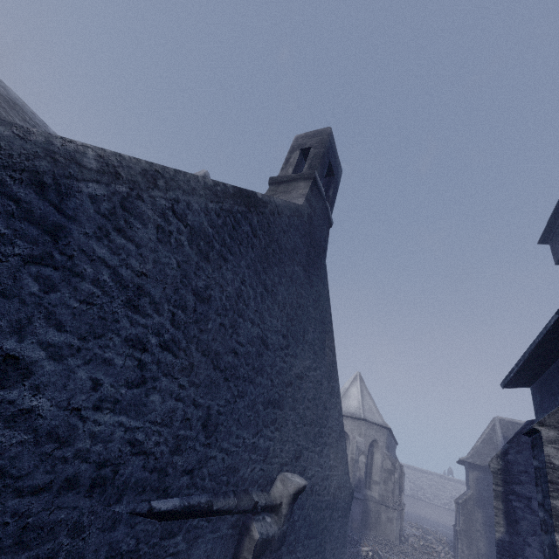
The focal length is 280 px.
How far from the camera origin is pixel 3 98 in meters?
6.18

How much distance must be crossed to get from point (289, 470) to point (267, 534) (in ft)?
4.15

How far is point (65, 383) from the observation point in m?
2.01

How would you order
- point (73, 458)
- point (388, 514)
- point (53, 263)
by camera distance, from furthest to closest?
point (388, 514), point (73, 458), point (53, 263)

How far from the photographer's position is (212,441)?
3582 millimetres

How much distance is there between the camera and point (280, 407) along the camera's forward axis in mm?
5402

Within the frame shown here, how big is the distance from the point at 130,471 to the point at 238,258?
2597mm

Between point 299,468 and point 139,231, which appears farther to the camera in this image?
point 299,468

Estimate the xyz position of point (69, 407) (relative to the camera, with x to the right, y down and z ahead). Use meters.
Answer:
(-1.53, 0.93, 2.03)

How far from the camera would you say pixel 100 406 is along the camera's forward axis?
224 cm

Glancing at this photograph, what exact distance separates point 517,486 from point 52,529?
402 inches

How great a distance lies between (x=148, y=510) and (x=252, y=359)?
7.08 feet

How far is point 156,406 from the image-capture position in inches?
108

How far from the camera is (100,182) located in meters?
2.18

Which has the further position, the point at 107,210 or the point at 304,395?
the point at 304,395

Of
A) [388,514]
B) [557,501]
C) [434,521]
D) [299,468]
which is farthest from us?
[434,521]

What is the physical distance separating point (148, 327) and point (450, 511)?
81.7 meters

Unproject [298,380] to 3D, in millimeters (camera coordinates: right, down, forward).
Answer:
(407, 2188, 6062)

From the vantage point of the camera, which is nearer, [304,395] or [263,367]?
[263,367]

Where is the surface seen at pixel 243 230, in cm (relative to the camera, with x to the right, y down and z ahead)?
(-52, -71, 404)

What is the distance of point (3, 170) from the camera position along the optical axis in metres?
1.66

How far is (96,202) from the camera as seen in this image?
2150 millimetres

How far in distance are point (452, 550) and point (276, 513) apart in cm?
3349
